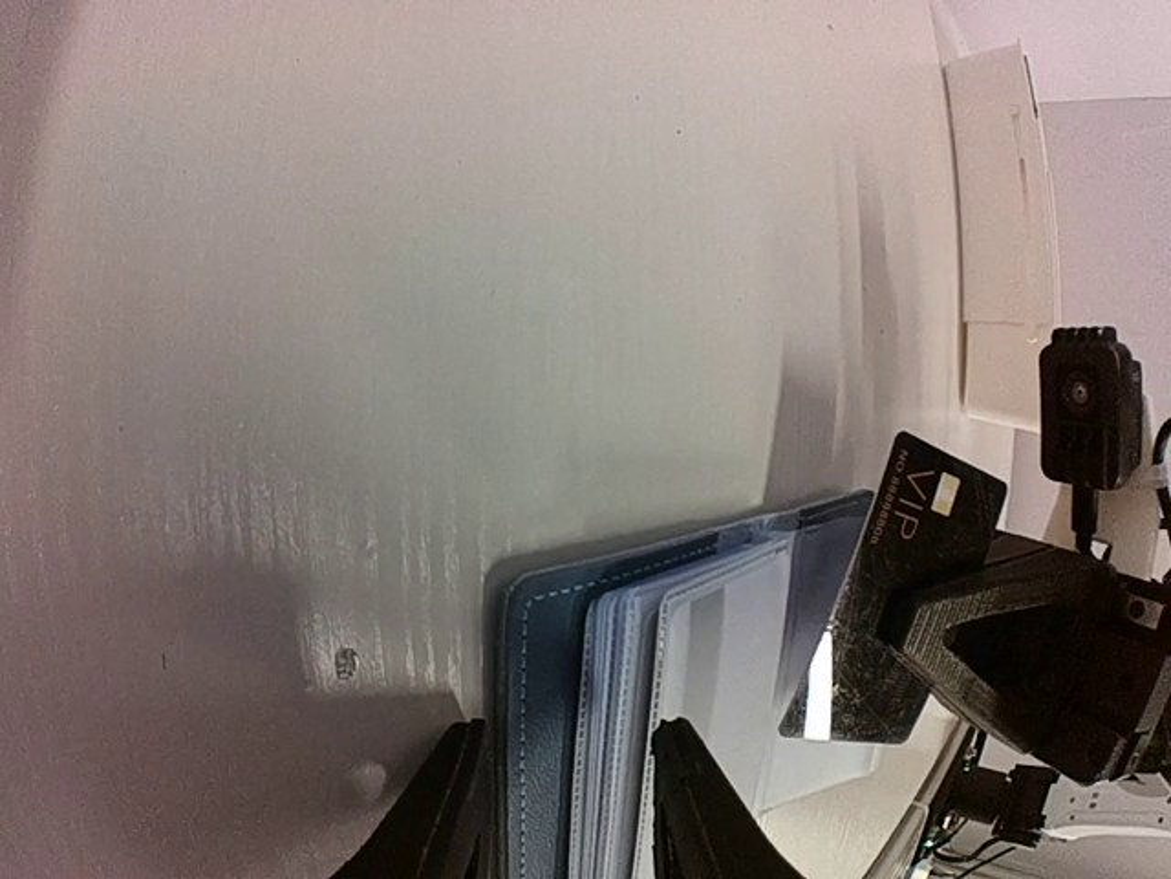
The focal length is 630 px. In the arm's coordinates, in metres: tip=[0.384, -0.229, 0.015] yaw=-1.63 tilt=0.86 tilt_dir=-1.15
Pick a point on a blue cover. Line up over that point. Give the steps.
Blue cover: pixel (540, 678)
Going straight down, the gripper lands at: (528, 731)
Offset right in the picture ≈ 0.002 m
Offset up in the picture ≈ 0.009 m
Picture right, in the arm's axes = (cos(yaw), sin(yaw)) = (cos(-1.63), sin(-1.63)) = (-0.059, -0.998)
Picture up, in the arm's axes = (-sin(yaw), cos(yaw)) = (0.998, -0.059)
Move = offset right * picture right + offset up * picture up = 0.002 * (-0.059, -0.998) + 0.009 * (0.998, -0.059) = (0.009, -0.003) m
New position = tip + move = (0.384, -0.229) + (0.009, -0.003) = (0.393, -0.232) m
Length of the move = sqrt(0.009^2 + (-0.003)^2) = 0.009 m
Lined up already (within 0.02 m)? 0.009 < 0.02, so yes
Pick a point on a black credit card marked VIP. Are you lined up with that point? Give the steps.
Black credit card marked VIP: pixel (904, 579)
Going straight down, the gripper lands at: (528, 731)
Offset right in the picture ≈ 0.105 m
Offset up in the picture ≈ 0.006 m
Picture right, in the arm's axes = (cos(yaw), sin(yaw)) = (cos(-1.63), sin(-1.63)) = (-0.059, -0.998)
Picture up, in the arm's axes = (-sin(yaw), cos(yaw)) = (0.998, -0.059)
Move = offset right * picture right + offset up * picture up = 0.105 * (-0.059, -0.998) + 0.006 * (0.998, -0.059) = (0.000, -0.105) m
New position = tip + move = (0.384, -0.229) + (0.000, -0.105) = (0.384, -0.334) m
Length of the move = sqrt(0.000^2 + (-0.105)^2) = 0.105 m
Lined up (within 0.02 m)? 0.105 >= 0.02, so no
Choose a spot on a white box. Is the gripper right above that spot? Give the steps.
White box: pixel (998, 220)
Going straight down, the gripper lands at: (528, 731)
Offset right in the picture ≈ 0.350 m
Offset up in the picture ≈ 0.161 m
Picture right, in the arm's axes = (cos(yaw), sin(yaw)) = (cos(-1.63), sin(-1.63)) = (-0.059, -0.998)
Picture up, in the arm's axes = (-sin(yaw), cos(yaw)) = (0.998, -0.059)
Move = offset right * picture right + offset up * picture up = 0.350 * (-0.059, -0.998) + 0.161 * (0.998, -0.059) = (0.140, -0.359) m
New position = tip + move = (0.384, -0.229) + (0.140, -0.359) = (0.524, -0.588) m
Length of the move = sqrt(0.140^2 + (-0.359)^2) = 0.385 m
Lined up (within 0.02 m)? 0.385 >= 0.02, so no
